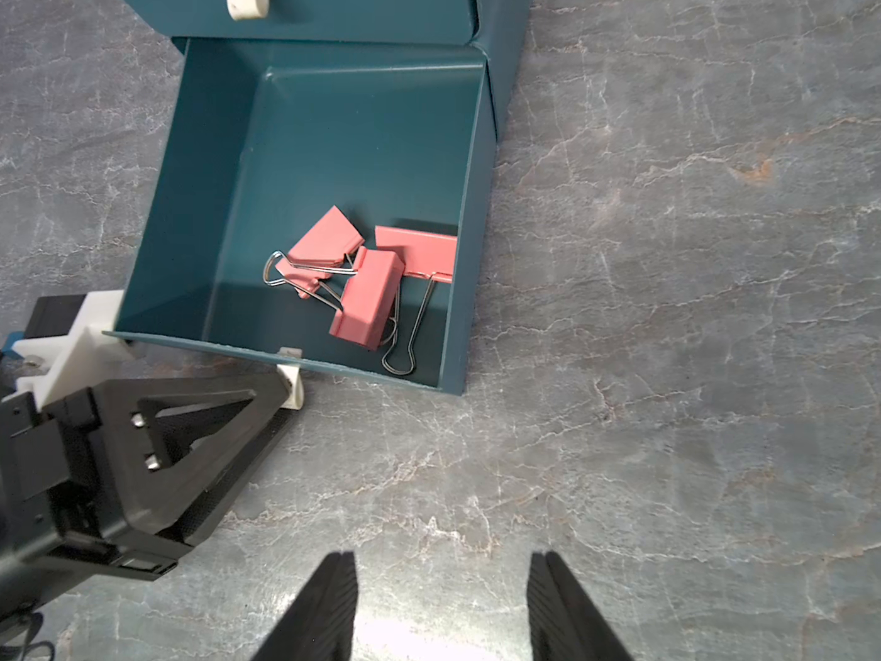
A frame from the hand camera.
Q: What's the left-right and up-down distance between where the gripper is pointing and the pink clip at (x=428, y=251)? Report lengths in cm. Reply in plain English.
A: For a straight-on approach to the pink clip at (x=428, y=251), shift the end effector 0.7 cm left and 2.1 cm up.
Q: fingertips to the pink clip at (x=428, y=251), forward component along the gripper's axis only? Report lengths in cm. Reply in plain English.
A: The forward distance from the fingertips along the tool axis to the pink clip at (x=428, y=251) is 18.0 cm.
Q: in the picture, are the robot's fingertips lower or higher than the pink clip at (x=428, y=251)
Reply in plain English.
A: In the picture, the robot's fingertips appear lower than the pink clip at (x=428, y=251).
